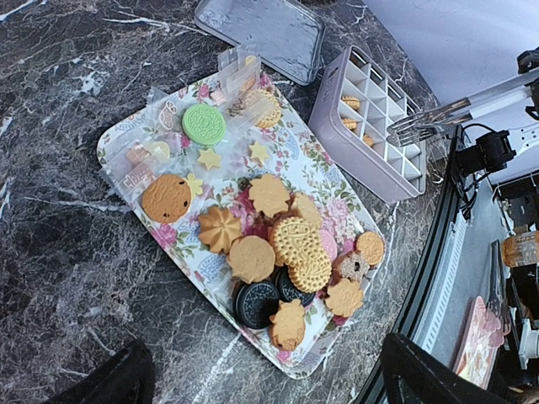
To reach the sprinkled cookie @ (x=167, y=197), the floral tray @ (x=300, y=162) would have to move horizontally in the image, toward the left.
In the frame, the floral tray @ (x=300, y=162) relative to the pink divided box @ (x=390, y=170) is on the left.
